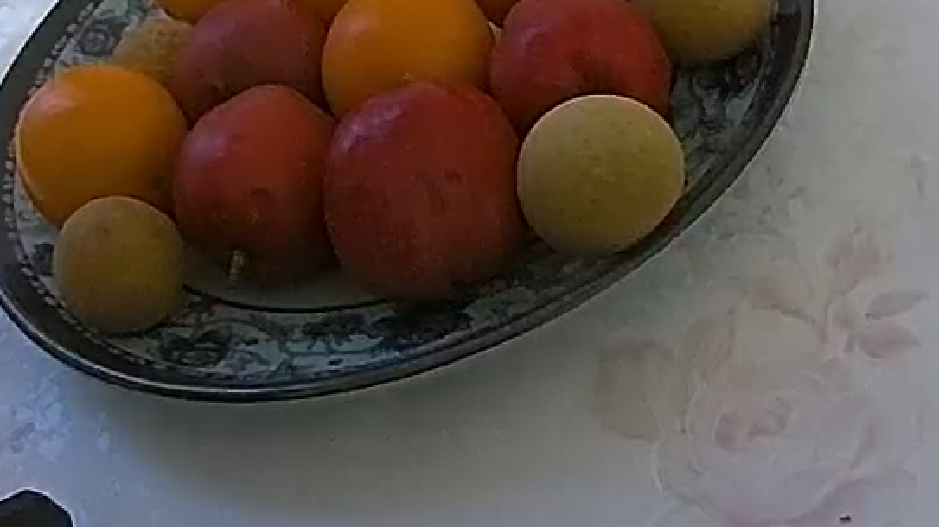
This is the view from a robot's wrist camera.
Looking at the small tan-green round fruit near [602, 165], how wide is it?

Best guess: 2.4 centimetres.

What is the true 3D distance from the small tan-green round fruit near [602, 165] to the blue patterned plate near [237, 344]?

Around 6.9 centimetres.

Please report the distance between the lens and the blue patterned plate near [237, 344].

About 17.0 centimetres.

In this picture, how far from the camera is the small tan-green round fruit near [602, 165]?

Somewhere near 15.1 centimetres.

